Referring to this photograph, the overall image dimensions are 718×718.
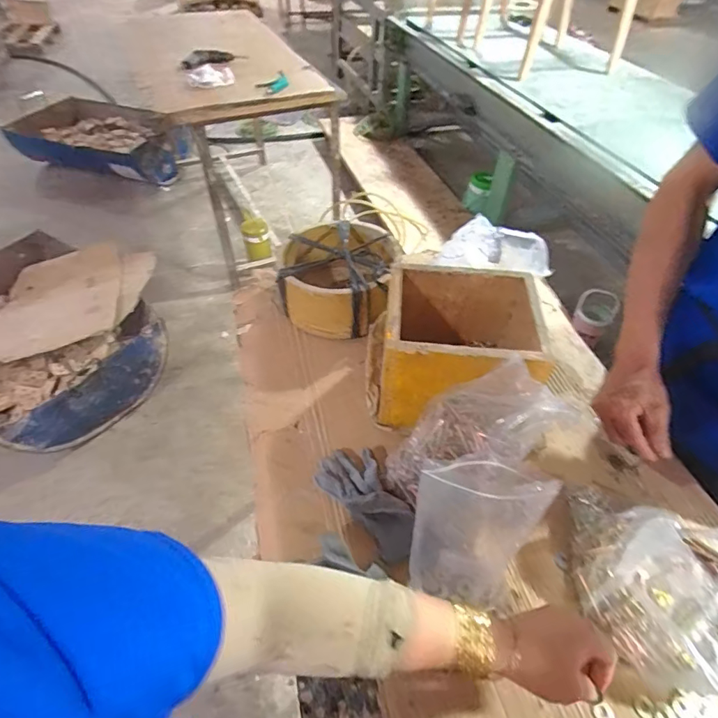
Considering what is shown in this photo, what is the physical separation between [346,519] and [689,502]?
47.7cm

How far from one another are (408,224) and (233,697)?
2.19 meters

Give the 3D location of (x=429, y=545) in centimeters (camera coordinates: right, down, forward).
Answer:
(8.6, 22.8, 54.7)

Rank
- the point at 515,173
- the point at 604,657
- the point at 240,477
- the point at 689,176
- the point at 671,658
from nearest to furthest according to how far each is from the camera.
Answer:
the point at 604,657 → the point at 671,658 → the point at 689,176 → the point at 240,477 → the point at 515,173

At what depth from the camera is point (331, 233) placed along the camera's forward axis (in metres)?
0.90

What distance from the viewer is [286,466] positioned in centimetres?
65.1

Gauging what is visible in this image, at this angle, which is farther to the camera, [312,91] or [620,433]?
[312,91]

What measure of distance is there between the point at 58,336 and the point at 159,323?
416 mm

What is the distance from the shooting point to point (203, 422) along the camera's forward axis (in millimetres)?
1670

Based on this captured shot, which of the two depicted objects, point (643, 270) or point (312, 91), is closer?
point (643, 270)

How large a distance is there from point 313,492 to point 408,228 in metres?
2.10

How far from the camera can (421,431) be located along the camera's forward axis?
0.59m

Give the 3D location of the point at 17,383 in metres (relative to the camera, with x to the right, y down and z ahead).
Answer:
(-1.254, 0.088, 1.643)

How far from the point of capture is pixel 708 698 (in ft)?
1.56

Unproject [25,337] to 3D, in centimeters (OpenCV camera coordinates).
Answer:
(-128.8, -8.2, 172.7)

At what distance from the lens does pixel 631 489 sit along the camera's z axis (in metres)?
0.64

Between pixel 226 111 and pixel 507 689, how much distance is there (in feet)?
6.06

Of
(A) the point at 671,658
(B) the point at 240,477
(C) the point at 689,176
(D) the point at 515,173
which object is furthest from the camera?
(D) the point at 515,173

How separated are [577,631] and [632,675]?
0.18 meters

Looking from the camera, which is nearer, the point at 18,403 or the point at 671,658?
the point at 671,658

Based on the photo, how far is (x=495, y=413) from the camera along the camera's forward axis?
57.9 cm

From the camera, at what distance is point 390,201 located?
2653mm

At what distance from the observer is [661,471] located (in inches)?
25.49
